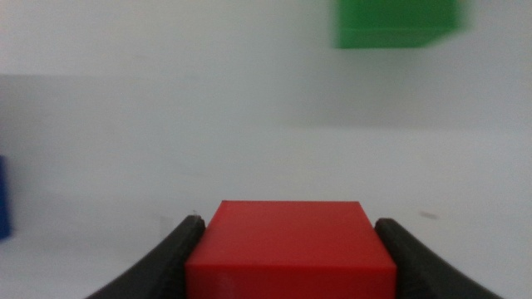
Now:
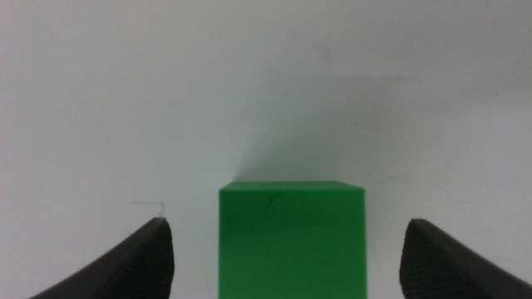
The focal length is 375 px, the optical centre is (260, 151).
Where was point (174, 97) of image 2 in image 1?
out of view
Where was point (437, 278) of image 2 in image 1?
on the gripper
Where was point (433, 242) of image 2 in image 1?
on the gripper
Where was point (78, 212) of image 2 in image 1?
out of view
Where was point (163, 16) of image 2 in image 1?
out of view
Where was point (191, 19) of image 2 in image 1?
out of view
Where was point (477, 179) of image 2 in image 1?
out of view
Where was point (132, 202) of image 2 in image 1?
out of view
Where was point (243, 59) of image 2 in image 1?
out of view
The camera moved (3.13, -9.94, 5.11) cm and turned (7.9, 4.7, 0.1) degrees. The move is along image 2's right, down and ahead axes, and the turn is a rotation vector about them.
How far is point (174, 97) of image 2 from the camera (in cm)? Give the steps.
Match in image 1: out of view, so can't triangulate
Estimated depth ≈ 16.8 cm
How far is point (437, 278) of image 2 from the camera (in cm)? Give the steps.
Match in image 1: it moves with the camera, so can't triangulate
Estimated depth ≈ 9.7 cm
